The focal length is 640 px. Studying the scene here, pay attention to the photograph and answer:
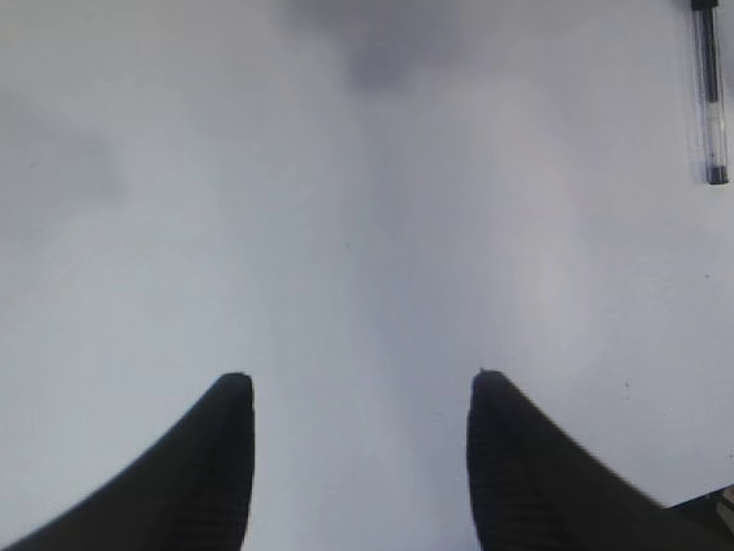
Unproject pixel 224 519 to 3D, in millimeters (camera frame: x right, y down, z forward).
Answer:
(-21, 36, 97)

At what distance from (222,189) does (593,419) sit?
0.21 m

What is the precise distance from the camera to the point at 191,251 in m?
0.29

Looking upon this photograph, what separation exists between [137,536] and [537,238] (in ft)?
0.87

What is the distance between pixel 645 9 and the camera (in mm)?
298

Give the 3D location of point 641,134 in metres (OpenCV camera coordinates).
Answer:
(0.130, -0.067, 0.307)

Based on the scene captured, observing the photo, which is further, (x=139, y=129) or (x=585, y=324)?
(x=585, y=324)

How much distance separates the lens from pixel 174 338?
29.3 centimetres

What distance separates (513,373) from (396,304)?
6.8 cm

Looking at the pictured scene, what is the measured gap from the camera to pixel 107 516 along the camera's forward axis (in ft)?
0.24

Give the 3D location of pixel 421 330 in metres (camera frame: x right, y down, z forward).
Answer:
(0.026, 0.026, 0.308)

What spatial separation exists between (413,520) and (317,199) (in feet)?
0.54

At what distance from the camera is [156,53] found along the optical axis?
272 millimetres

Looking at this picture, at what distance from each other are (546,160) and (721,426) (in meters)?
0.17

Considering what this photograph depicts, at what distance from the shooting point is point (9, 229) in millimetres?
276

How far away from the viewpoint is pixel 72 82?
269mm

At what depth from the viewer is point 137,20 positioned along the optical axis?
0.880ft

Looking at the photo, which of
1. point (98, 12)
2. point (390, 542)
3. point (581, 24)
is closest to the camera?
point (98, 12)

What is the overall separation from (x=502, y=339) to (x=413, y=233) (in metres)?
0.07

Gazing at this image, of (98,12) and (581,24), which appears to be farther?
(581,24)

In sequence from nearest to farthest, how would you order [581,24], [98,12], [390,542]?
1. [98,12]
2. [581,24]
3. [390,542]

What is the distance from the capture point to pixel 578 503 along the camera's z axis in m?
0.08

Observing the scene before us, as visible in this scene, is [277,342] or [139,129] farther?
[277,342]
